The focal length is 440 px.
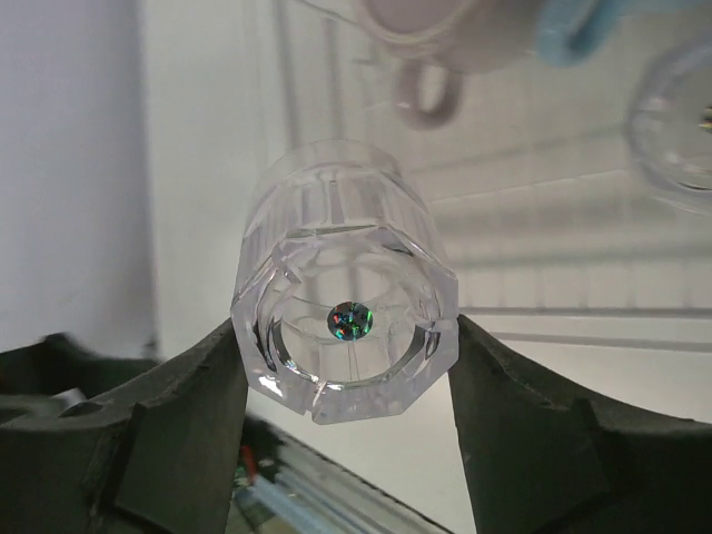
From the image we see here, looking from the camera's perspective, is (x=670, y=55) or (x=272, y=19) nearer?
(x=670, y=55)

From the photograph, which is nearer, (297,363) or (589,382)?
(297,363)

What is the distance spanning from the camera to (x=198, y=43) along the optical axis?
589 millimetres

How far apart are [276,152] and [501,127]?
0.899 feet

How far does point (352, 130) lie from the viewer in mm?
433

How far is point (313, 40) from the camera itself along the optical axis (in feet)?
1.48

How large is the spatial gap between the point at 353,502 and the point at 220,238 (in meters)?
0.38

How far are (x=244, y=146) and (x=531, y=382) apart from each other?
1.732 feet

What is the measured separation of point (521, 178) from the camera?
330 mm

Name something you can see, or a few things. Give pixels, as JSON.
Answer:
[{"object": "clear tumbler", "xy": [334, 256]}]

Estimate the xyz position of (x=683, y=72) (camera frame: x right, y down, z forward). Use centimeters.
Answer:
(12.1, -7.3, 16.1)

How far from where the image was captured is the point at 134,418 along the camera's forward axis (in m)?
0.07

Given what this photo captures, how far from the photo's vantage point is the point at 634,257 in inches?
11.37

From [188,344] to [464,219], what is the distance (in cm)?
53.5

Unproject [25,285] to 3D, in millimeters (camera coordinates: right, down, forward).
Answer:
(-522, 29, 671)

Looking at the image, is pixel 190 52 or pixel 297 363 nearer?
pixel 297 363

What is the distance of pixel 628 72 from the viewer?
27.7 cm

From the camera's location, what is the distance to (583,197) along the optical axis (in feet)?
1.00
